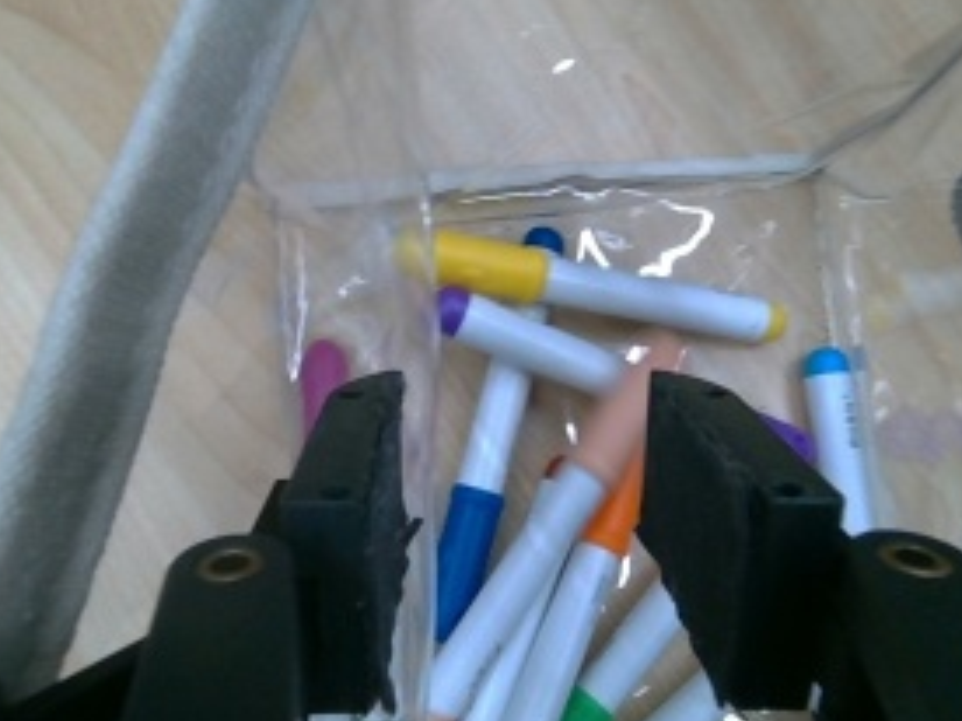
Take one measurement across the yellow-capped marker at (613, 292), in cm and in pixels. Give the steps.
True size ≈ 13.3 cm
Endpoints: (398, 250), (786, 327)
Apparent size = √((786 - 398)² + (327 - 250)²) = 396 px
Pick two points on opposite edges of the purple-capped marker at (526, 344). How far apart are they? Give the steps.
True size ≈ 6.1 cm
Endpoints: (437, 307), (615, 381)
Apparent size = √((615 - 437)² + (381 - 307)²) = 193 px
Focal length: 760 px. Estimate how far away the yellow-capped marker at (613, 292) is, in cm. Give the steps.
Depth = focal length · true size / apparent size = 760 · 13.3 / 396 = 25.5 cm
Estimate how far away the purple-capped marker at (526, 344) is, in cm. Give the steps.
Depth = focal length · true size / apparent size = 760 · 6.1 / 193 = 24.0 cm
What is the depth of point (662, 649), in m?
0.232
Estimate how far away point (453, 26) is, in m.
0.277
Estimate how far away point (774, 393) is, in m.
0.263
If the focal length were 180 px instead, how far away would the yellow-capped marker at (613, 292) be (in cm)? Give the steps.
Depth = focal length · true size / apparent size = 180 · 13.3 / 396 = 6.0 cm
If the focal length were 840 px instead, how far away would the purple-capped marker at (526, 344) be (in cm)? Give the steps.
Depth = focal length · true size / apparent size = 840 · 6.1 / 193 = 26.5 cm
